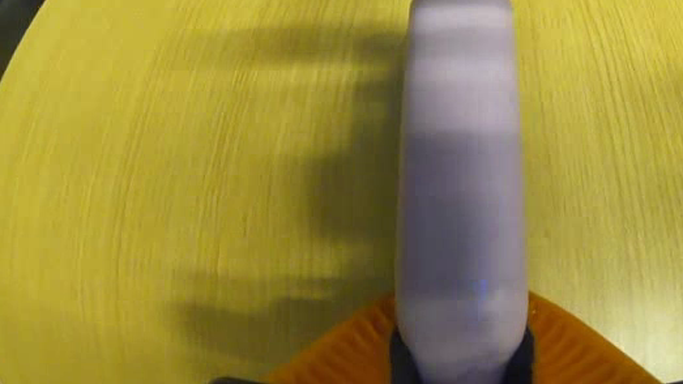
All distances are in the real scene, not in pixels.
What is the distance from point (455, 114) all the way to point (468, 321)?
0.07 meters

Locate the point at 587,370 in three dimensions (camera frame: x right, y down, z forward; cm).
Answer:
(5.6, 5.6, 8.5)

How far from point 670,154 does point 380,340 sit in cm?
14.7

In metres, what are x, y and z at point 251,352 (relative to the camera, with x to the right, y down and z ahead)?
(-0.040, 0.075, 0.158)

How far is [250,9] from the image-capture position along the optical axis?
0.687 ft

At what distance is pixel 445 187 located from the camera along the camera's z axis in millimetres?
108

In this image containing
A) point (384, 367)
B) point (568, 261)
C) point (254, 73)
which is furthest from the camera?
point (254, 73)

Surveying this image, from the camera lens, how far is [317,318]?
15.7 cm

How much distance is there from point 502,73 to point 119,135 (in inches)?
7.63

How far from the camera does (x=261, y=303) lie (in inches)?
6.42

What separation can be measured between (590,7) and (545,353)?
0.19 metres

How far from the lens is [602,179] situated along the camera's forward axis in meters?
0.14

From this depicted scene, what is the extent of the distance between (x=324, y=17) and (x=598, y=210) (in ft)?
0.55

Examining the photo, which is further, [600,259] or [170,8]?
[170,8]

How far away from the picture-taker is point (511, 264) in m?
0.10

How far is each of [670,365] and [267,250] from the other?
0.563ft

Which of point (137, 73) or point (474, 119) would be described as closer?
point (474, 119)

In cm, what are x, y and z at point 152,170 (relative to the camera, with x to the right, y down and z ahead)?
(-9.4, -0.7, 19.2)

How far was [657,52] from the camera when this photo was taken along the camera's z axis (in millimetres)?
150

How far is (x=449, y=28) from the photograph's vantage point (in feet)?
0.39

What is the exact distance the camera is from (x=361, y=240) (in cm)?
16.1

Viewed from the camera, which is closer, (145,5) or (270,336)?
(270,336)

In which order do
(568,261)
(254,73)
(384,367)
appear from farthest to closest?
1. (254,73)
2. (568,261)
3. (384,367)
